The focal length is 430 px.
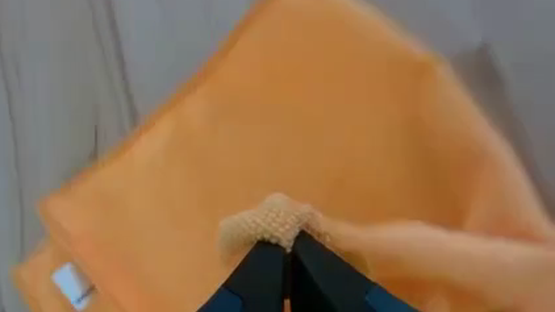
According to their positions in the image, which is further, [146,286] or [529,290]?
[146,286]

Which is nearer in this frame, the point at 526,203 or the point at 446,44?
the point at 526,203

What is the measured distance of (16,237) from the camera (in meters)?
0.207

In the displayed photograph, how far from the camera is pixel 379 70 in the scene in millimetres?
177

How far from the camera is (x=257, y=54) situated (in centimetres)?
18.8

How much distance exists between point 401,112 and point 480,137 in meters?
0.030

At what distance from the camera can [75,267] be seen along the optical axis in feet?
0.618

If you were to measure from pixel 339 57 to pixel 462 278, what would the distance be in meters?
0.096

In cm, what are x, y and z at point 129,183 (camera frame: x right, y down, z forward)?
(-6.8, 1.3, 19.1)

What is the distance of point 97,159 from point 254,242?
0.427 ft

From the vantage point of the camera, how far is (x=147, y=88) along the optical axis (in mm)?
205

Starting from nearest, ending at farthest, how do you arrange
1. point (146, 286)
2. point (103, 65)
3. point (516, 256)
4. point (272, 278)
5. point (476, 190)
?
1. point (272, 278)
2. point (516, 256)
3. point (476, 190)
4. point (146, 286)
5. point (103, 65)

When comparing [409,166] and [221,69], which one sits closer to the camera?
[409,166]

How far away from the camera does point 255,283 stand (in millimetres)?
74

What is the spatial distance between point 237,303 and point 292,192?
0.365ft

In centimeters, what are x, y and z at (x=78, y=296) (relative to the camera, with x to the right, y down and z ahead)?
(-9.2, 6.5, 18.6)

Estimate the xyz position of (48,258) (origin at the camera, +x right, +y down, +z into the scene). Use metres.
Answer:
(-0.111, 0.050, 0.195)

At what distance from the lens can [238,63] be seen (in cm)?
18.9

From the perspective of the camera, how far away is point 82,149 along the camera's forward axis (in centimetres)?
20.7

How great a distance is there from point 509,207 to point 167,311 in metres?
0.139

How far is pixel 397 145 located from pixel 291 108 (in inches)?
1.79

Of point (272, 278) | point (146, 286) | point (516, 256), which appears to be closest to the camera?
point (272, 278)

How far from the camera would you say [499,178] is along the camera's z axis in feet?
0.513
